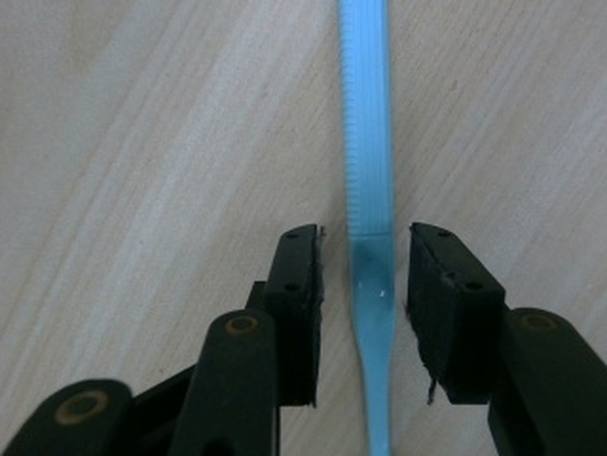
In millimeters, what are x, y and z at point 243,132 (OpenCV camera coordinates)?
(-16, -26, 114)

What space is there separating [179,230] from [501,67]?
0.10m

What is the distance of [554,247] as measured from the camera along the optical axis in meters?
0.11

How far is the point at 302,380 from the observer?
0.07 m

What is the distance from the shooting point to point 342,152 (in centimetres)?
11.4

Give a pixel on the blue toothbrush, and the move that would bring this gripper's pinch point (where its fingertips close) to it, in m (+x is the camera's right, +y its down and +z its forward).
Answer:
(367, 143), offset (-0.004, -0.025, -0.026)

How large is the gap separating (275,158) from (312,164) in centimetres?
1.0

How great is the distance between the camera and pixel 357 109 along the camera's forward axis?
8.6 centimetres

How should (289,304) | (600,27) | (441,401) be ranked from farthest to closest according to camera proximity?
(441,401) > (600,27) > (289,304)

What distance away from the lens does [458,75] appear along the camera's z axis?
4.24 inches

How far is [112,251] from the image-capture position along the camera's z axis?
12.2 centimetres

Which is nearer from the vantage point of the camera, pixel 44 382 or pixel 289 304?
pixel 289 304

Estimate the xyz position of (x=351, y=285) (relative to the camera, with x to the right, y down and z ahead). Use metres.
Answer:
(0.011, 0.013, 0.096)

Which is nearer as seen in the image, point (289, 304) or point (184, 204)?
point (289, 304)

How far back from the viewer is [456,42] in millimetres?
106

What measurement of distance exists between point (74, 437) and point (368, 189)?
0.07m

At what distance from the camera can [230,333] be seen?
0.07 meters

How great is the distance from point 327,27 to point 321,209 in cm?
4.8
